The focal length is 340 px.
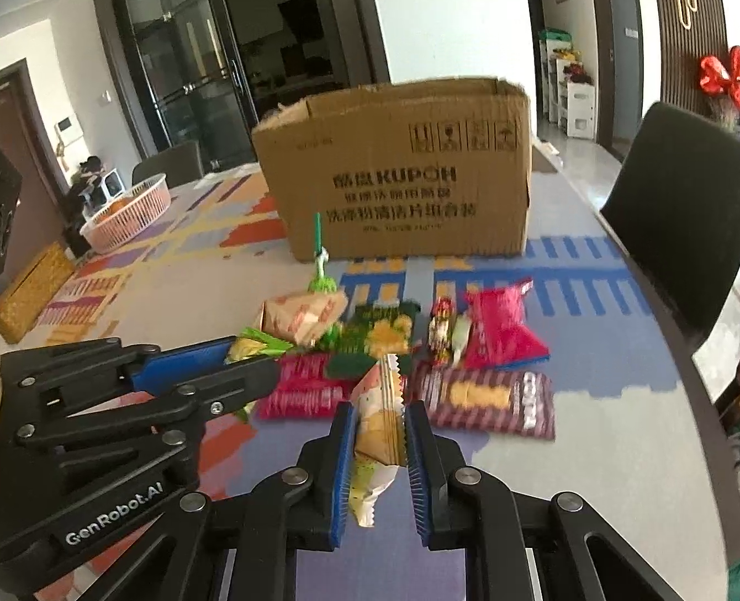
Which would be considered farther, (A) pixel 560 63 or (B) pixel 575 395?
(A) pixel 560 63

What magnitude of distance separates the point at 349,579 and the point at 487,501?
12.7 centimetres

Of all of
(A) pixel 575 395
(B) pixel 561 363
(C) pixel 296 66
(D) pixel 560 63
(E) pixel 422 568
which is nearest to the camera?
(E) pixel 422 568

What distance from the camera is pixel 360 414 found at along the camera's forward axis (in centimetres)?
11.0

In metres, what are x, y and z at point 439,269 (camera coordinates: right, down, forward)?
(0.063, -0.029, 0.305)

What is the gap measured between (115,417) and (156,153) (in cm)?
226.8

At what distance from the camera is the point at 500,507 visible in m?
0.060

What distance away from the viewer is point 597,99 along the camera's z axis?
233.2 centimetres

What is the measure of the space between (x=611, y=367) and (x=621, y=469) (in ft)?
0.250

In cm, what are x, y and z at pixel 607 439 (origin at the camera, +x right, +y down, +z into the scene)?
(14.3, 8.2, 15.6)

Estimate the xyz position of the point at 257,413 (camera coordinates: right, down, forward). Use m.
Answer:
(-0.081, 0.079, 0.224)

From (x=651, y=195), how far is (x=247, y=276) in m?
0.774

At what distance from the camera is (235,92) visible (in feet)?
4.619

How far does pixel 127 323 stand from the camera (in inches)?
13.90

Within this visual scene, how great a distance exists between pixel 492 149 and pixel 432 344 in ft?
0.504

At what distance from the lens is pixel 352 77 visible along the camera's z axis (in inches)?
54.84

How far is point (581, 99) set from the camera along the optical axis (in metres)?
2.444

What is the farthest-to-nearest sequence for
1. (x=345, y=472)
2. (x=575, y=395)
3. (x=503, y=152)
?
(x=503, y=152) > (x=575, y=395) > (x=345, y=472)

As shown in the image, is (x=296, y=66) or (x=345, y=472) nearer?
(x=345, y=472)

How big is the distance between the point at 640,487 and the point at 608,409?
5.7 cm

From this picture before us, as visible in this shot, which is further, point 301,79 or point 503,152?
point 301,79

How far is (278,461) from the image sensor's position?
0.194 metres

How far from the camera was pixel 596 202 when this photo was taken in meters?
1.741
